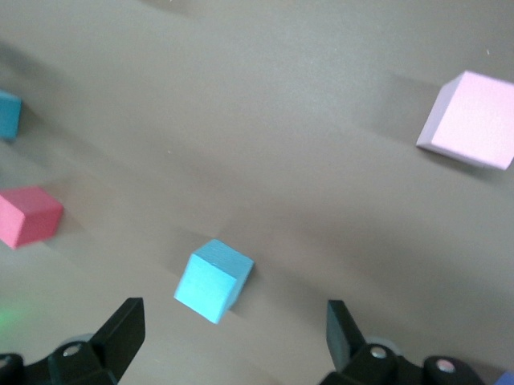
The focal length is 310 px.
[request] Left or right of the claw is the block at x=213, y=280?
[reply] left
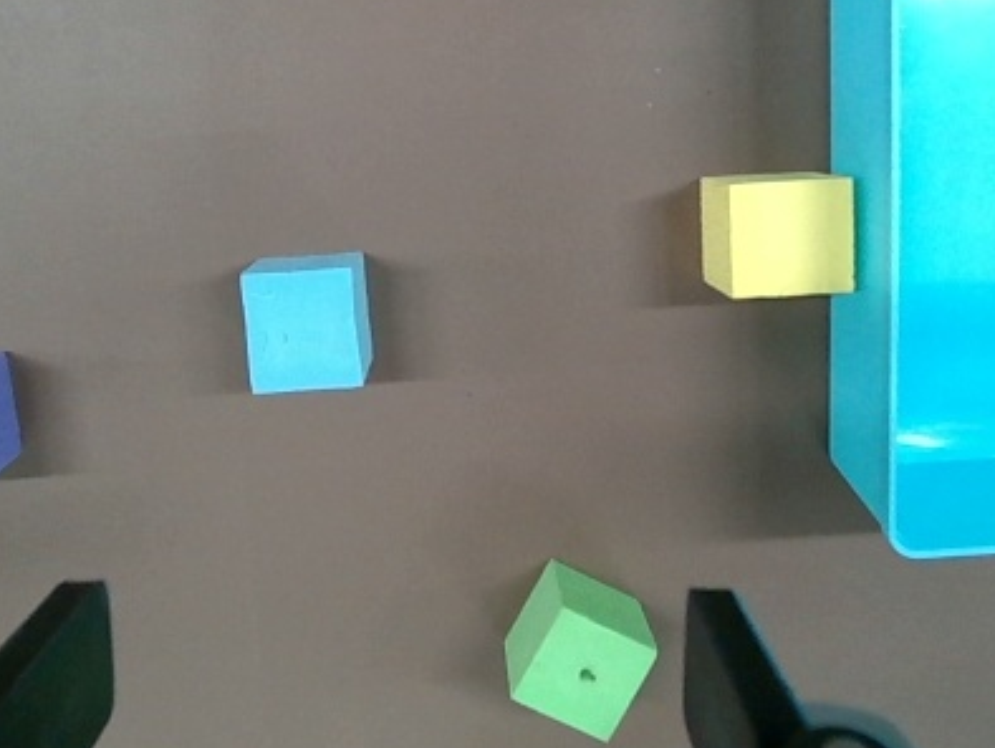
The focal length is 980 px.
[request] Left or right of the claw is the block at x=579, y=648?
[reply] right
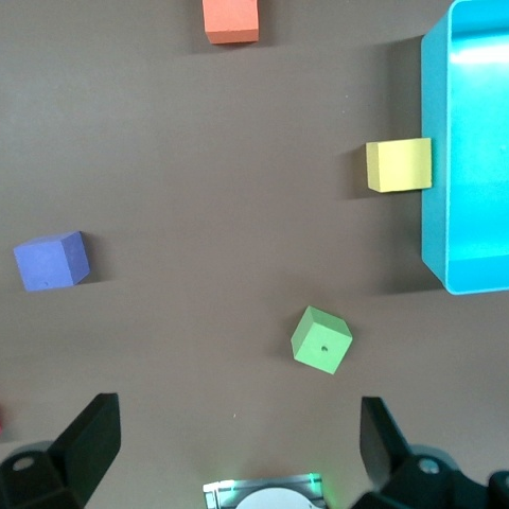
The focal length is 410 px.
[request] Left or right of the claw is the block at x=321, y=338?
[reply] right
